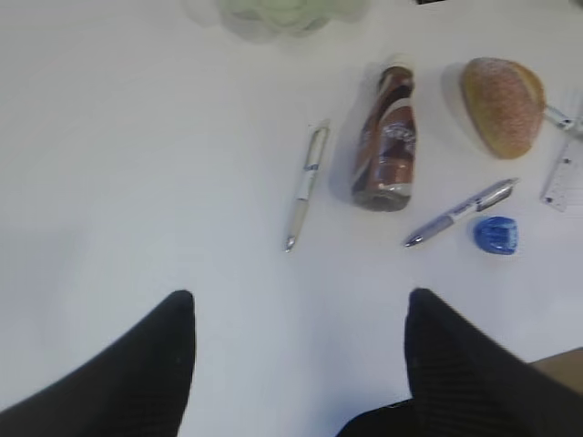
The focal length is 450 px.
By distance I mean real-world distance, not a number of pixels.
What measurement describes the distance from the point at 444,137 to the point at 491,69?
0.081m

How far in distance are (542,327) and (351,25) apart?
0.384m

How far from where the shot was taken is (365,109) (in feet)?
1.626

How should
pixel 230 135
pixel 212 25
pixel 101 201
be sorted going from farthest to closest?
pixel 212 25
pixel 230 135
pixel 101 201

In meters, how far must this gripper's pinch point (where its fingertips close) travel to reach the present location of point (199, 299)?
0.322

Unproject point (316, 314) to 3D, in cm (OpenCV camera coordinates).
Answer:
(2.4, 10.7, 43.1)

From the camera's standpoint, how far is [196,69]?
1.602 feet

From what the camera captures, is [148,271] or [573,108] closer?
[148,271]

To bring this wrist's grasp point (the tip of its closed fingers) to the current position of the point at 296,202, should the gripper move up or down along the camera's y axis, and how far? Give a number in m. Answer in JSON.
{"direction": "up", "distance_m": 0.033}

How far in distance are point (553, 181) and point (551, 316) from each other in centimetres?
14.5

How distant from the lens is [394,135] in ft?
1.403

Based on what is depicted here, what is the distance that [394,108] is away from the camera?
442 millimetres

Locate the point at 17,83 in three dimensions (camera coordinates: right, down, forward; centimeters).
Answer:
(-28.2, -12.4, 46.5)

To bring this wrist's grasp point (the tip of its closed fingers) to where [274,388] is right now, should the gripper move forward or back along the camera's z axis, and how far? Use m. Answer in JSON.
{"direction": "forward", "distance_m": 0.289}

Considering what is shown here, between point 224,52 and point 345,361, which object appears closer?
point 345,361

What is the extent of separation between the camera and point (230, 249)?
43.9 cm

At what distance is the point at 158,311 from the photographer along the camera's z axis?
4.05 inches

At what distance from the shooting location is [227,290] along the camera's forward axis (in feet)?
1.405

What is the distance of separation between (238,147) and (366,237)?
0.163 m

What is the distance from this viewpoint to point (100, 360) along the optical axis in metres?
0.084

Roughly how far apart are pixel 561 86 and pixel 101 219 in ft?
1.740

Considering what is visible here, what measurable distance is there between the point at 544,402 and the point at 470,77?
46.7 cm

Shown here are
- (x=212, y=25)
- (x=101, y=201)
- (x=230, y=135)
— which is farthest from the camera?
(x=212, y=25)

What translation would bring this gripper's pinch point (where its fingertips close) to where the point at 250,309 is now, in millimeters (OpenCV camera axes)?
(-42, 69, 305)

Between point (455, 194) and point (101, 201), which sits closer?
point (101, 201)

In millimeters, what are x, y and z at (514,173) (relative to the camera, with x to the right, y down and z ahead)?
(242, -33, 492)

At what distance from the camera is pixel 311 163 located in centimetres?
46.3
